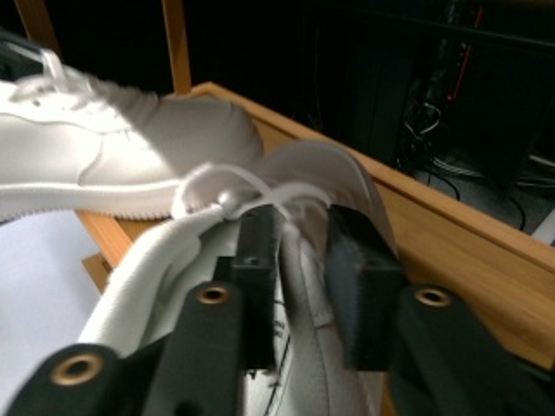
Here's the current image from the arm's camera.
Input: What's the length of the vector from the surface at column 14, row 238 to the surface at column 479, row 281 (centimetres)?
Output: 58.9
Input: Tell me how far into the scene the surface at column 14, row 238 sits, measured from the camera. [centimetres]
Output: 53.3
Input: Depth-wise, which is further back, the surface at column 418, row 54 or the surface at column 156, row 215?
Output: surface at column 418, row 54
